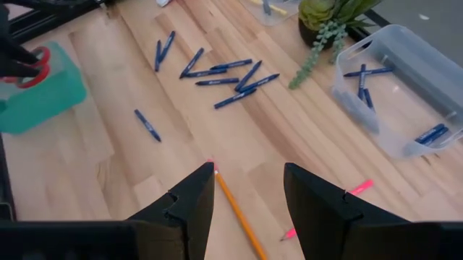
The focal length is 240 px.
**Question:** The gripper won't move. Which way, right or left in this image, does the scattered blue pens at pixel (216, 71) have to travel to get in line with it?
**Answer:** right

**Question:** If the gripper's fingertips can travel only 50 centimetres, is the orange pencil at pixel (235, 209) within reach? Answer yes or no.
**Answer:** yes

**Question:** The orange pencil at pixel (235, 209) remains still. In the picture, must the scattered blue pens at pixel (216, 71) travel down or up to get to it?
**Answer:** down

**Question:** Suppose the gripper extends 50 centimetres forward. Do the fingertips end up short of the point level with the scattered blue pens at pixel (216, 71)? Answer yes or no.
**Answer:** no

